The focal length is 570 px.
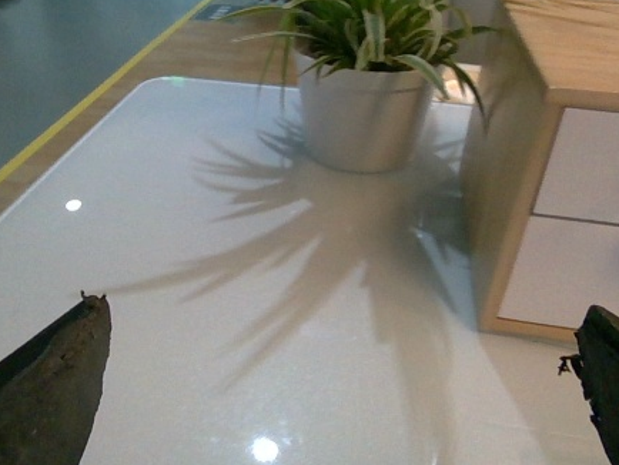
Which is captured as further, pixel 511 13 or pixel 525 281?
pixel 511 13

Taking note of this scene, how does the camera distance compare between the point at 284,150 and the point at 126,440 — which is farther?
the point at 284,150

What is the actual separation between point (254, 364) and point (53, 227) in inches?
10.53

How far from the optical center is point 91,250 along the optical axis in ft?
1.74

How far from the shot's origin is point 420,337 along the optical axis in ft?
1.52

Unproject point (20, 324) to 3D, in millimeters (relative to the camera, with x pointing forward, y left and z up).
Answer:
(452, 233, -74)

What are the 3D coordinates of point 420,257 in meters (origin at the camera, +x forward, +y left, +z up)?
(0.545, -0.104, -0.023)

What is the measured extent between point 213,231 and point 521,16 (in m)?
0.34

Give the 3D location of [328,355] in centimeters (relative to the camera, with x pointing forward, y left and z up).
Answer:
(44.2, -1.4, -9.4)

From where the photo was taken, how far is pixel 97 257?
0.52 metres

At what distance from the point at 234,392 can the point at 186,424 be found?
0.04 metres

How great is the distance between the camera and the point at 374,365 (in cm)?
43.6

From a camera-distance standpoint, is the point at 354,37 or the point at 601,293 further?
the point at 354,37

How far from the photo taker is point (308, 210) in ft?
1.98

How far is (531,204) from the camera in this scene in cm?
38.3

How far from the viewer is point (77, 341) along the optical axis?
8.5 cm

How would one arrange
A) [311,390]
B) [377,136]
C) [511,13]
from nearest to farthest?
[311,390], [511,13], [377,136]

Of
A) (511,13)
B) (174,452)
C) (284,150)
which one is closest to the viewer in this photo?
(174,452)

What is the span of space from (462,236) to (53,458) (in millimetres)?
531

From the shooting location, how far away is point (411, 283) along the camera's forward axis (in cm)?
51.6

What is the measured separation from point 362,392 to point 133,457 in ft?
0.53

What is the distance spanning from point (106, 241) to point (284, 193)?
0.20 m

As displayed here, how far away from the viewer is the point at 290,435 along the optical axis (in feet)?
1.26
